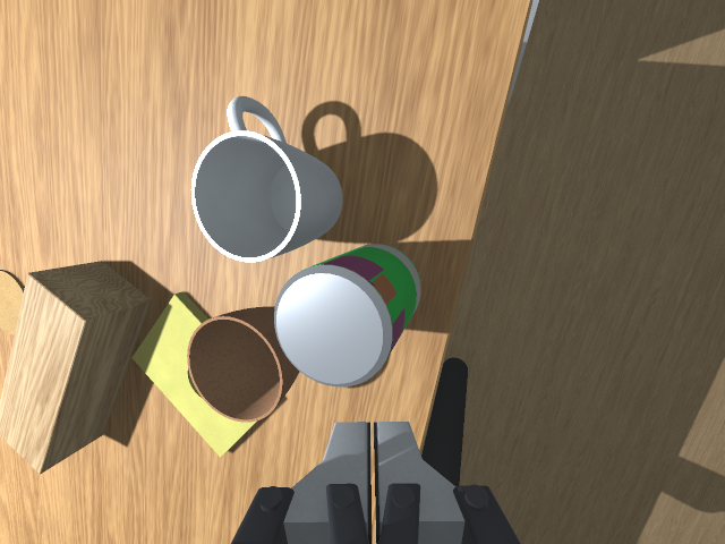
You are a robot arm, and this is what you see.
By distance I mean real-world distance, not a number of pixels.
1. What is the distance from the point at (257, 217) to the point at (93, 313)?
roughly 0.191 m
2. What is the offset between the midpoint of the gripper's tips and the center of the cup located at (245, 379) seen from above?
roughly 0.162 m
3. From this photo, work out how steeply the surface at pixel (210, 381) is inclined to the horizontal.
roughly 85°
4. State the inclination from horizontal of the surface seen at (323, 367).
roughly 0°
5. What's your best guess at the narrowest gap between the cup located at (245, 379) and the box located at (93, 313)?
roughly 0.122 m
